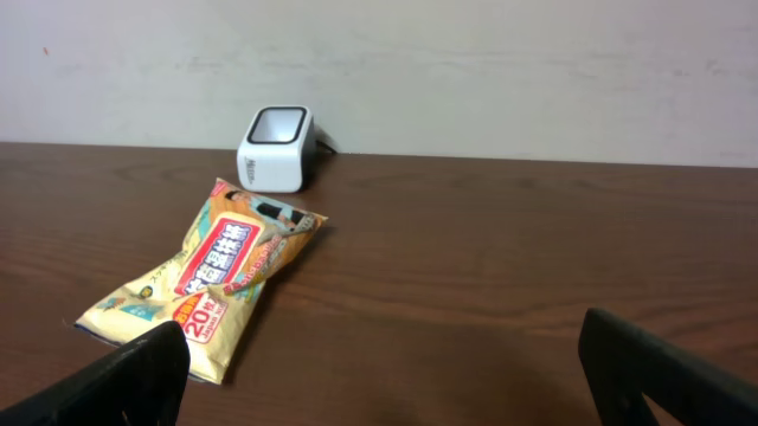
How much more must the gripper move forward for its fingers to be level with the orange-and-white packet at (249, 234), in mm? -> About 231 millimetres
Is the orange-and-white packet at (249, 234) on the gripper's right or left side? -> Left
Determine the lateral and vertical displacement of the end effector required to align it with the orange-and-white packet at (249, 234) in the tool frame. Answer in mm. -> Left 115 millimetres and down 91 millimetres
